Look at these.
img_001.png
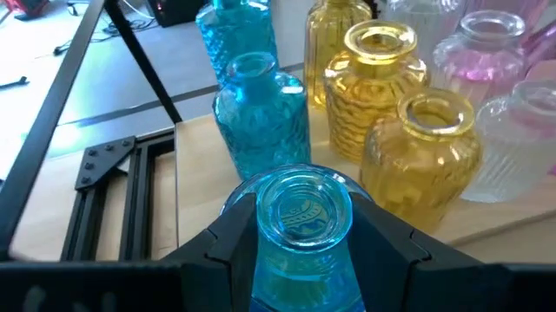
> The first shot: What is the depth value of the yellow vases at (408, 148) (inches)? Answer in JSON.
{"answer_in": 5.6}
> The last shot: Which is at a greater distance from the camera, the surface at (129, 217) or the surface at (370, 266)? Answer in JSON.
{"answer": "surface at (129, 217)"}
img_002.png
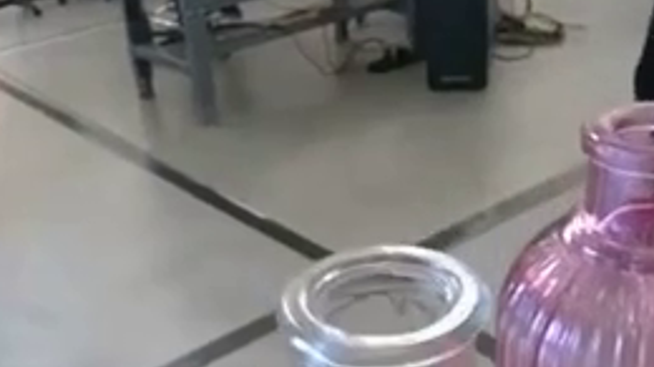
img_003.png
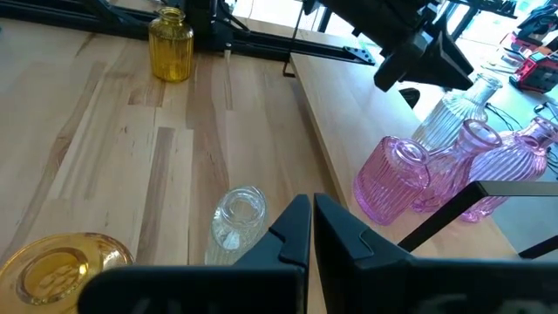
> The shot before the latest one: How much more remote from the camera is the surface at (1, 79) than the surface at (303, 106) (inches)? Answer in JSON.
{"answer_in": 34.9}
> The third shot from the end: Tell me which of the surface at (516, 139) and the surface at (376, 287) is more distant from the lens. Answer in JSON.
{"answer": "surface at (516, 139)"}
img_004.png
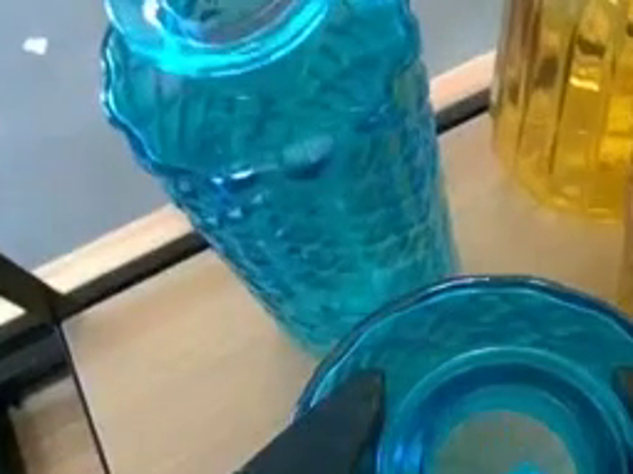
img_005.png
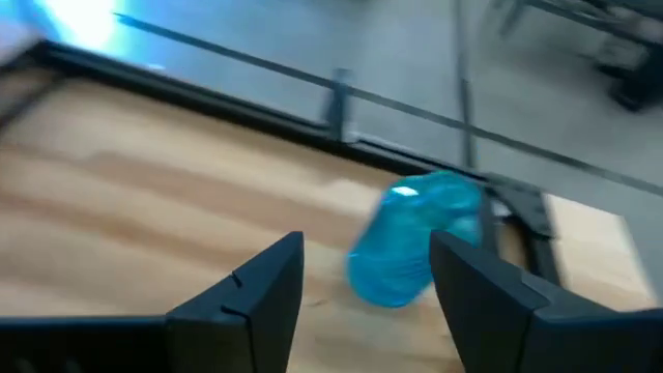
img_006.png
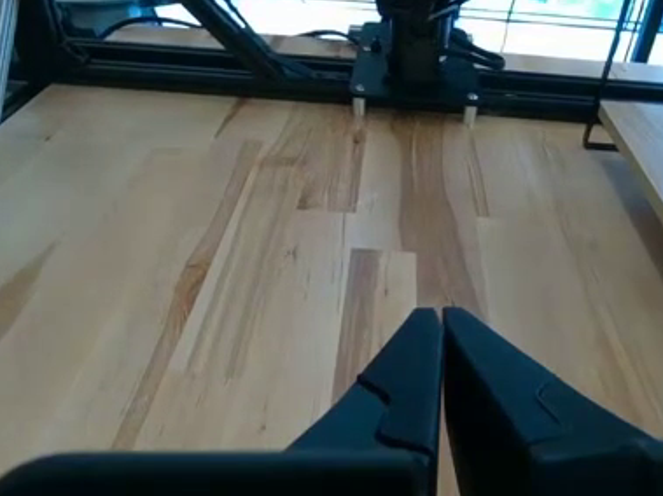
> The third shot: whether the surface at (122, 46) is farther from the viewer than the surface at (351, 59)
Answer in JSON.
{"answer": false}
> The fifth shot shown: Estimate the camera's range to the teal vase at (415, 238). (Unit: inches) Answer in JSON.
{"answer_in": 7.8}
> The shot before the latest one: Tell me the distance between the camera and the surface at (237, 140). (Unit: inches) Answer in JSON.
{"answer_in": 12.5}
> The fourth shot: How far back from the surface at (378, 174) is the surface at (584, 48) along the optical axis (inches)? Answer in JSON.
{"answer_in": 1.1}
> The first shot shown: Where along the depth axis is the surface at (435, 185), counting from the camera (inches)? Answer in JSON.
{"answer_in": 5.7}
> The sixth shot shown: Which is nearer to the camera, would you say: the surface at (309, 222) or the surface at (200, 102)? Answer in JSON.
{"answer": "surface at (309, 222)"}
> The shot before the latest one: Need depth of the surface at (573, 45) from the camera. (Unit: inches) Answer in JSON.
{"answer_in": 117.4}
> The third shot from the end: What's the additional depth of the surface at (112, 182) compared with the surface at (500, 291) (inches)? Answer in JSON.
{"answer_in": 51.5}
